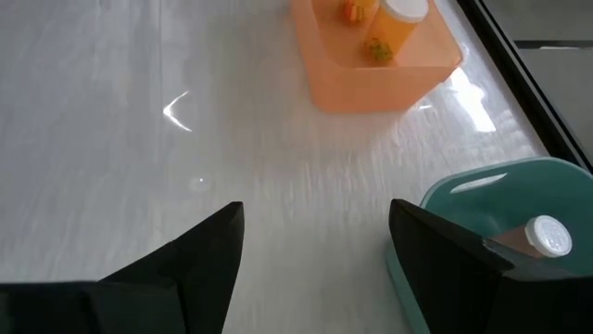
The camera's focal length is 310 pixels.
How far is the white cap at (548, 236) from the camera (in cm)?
18.9
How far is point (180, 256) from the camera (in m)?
0.067
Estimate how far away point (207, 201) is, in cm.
23.3
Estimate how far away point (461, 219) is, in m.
0.246
